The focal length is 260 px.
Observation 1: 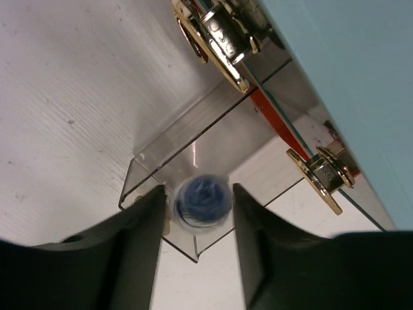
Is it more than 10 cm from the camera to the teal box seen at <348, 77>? Nope
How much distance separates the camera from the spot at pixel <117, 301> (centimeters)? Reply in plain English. 7.2 cm from the camera.
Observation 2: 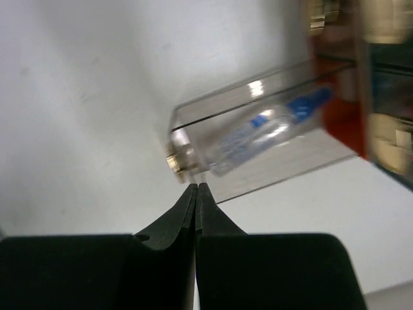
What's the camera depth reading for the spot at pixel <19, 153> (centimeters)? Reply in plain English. I'd estimate 24.6 cm.
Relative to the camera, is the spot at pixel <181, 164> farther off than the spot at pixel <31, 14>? Yep
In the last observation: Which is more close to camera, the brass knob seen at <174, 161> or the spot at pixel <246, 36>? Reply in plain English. The spot at pixel <246, 36> is in front.
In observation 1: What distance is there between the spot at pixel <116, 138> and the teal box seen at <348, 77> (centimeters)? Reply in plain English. Close to 18.7 cm.
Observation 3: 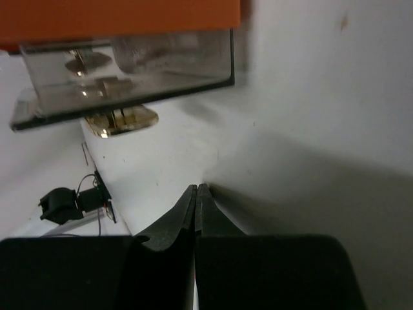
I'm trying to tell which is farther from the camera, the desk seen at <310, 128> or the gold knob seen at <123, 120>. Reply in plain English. It would be the gold knob.
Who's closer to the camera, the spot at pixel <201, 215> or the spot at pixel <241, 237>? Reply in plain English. Going with the spot at pixel <241, 237>.
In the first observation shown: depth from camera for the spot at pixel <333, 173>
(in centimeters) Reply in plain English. That's 11.7 cm.
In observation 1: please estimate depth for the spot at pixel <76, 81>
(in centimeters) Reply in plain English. About 19.1 cm from the camera.
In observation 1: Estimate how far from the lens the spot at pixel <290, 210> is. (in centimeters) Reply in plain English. Looks like 28.2 cm.
